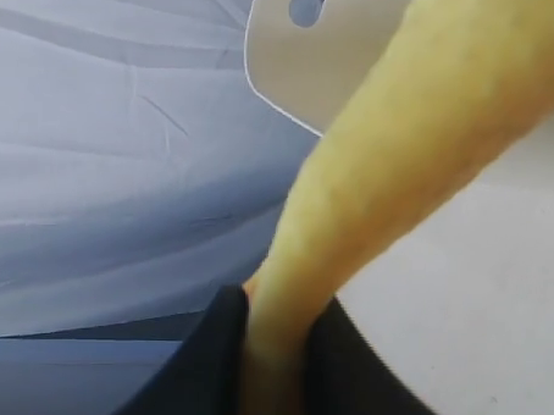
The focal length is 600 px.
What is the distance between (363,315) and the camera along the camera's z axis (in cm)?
48.4

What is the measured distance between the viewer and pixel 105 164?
59.7 cm

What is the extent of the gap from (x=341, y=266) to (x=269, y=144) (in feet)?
1.91

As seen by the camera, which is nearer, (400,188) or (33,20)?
(400,188)

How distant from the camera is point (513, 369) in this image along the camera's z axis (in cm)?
36.2

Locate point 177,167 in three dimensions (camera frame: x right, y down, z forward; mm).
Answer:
(-107, -43, 640)

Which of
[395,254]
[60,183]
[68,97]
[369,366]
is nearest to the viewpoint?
[369,366]

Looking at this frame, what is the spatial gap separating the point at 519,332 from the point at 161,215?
431mm

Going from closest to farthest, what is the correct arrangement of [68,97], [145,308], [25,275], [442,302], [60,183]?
[442,302]
[68,97]
[60,183]
[25,275]
[145,308]

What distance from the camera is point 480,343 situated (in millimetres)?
384

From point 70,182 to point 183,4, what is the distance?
207mm

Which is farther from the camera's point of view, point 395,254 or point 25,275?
point 25,275

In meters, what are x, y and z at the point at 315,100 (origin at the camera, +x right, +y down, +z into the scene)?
(0.025, -0.069, 0.384)

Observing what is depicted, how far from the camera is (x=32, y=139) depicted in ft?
1.80

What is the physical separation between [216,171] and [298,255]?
57.5 cm

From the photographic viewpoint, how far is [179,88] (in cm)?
58.5

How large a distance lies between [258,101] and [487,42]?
1.767 ft

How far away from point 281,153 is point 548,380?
1.358 feet

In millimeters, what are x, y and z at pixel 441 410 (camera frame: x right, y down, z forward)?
(106, 131, 403)

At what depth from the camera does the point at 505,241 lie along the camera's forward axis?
0.38 m

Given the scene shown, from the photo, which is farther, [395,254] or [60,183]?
[60,183]

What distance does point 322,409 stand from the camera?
3.51 inches

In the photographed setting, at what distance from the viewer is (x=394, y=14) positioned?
0.44 metres
